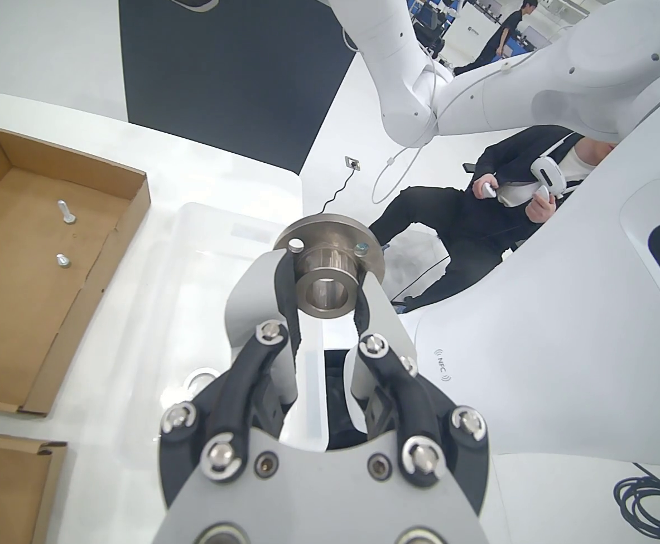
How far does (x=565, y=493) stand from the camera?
1473 mm

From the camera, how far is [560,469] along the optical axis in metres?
1.54

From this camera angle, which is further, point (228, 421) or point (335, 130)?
point (335, 130)

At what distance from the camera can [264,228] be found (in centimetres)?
40.0

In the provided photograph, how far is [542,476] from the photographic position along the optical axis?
1446 mm

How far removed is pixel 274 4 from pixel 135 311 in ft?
3.18

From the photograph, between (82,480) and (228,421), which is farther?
(82,480)

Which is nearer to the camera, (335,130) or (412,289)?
(412,289)

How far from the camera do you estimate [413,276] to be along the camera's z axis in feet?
5.70

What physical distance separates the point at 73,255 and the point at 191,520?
0.44 meters

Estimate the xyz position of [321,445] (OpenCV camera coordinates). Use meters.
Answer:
(-0.012, 0.239, 0.355)

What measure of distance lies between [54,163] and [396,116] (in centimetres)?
52.9

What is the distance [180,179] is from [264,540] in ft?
1.78

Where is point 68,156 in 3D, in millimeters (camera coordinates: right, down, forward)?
(-362, -161, 338)

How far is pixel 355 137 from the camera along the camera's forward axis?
7.705 ft

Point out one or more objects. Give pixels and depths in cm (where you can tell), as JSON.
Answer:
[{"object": "hub", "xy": [322, 294], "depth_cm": 12.5}, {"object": "clear shallow tray", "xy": [220, 232]}]

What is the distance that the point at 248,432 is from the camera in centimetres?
6.2

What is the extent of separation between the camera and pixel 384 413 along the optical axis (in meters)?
0.08
